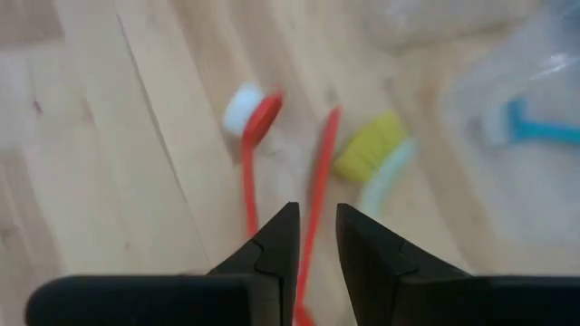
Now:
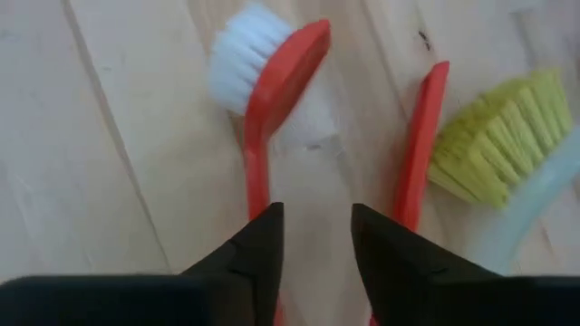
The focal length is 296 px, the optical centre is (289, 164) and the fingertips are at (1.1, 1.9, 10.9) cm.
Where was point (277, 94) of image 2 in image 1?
[257, 127]
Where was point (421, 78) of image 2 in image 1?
[327, 116]
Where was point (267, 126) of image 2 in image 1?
[252, 143]
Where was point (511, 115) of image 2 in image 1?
[373, 136]
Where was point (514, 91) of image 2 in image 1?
[375, 123]
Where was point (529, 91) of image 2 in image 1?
[383, 124]
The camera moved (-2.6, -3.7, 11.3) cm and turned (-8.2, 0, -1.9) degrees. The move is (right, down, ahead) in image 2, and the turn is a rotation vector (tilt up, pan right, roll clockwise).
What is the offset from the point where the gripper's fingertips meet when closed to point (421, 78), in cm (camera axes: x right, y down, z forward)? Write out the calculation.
Same point in image 1: (327, 116)
Lens distortion: small
Corrected for the turn = (327, 116) rotated by (8.2, 0, 1.9) degrees = (331, 73)
Shift in x = 331 − 421 = -90 px
Pixels from centre = 331 − 289 = 42 px
Depth = (focal length × move right − pixels from centre × move ahead) ÷ shift = (296 × (-2.6) − 42 × 11.3) ÷ (-90) = (-769.6 − 474.6) ÷ (-90) = -1244.2 ÷ (-90) = 13.8 cm
Right of the camera = (x − centre x) × depth ÷ focal length = (421 − 289) × 13.8 ÷ 296 = 6.2 cm
Down from the camera = (y − centre y) × depth ÷ focal length = (78 − 164) × 13.8 ÷ 296 = -4.0 cm
Offset = (right, down, depth) − fingertips = (6.2, -4.0, 13.8) − (1.1, 1.9, 10.9) = (5.1, -5.9, 2.9) cm
Would closing now pinch that exact spot? no
